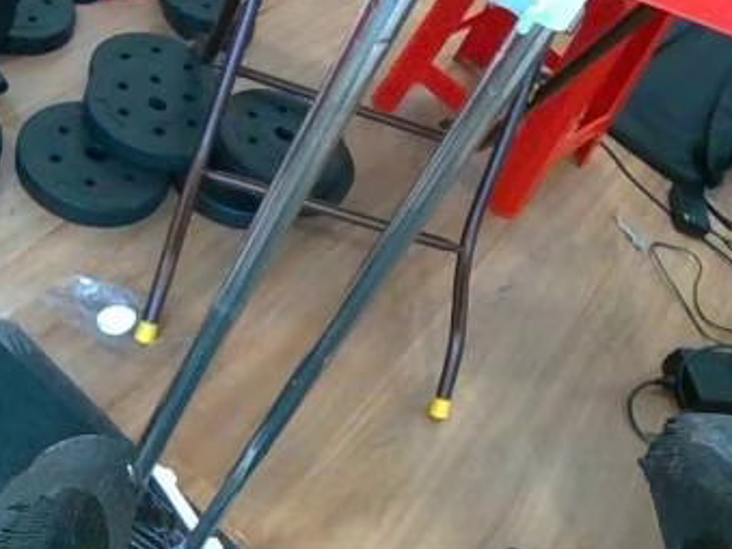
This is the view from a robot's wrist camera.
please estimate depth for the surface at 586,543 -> The depth is 108.9cm.
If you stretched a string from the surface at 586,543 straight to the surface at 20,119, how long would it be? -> Somewhere around 91.0cm.
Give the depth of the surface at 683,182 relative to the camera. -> Looks like 160.6cm.
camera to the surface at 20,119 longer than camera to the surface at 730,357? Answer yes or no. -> no
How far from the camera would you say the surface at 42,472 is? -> 8.7cm.
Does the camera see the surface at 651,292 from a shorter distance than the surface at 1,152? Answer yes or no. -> no
